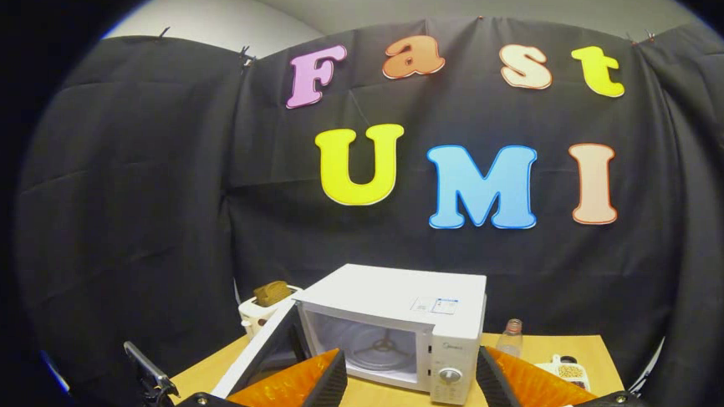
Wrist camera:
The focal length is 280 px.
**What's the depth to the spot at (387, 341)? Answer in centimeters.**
59.5 centimeters

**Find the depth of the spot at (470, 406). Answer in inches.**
14.7 inches

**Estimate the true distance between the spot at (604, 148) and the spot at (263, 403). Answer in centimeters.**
99.0 centimeters

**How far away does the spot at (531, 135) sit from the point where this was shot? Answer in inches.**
27.2 inches

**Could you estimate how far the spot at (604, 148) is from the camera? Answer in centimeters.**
57.5 centimeters

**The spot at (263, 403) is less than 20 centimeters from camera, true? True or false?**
true

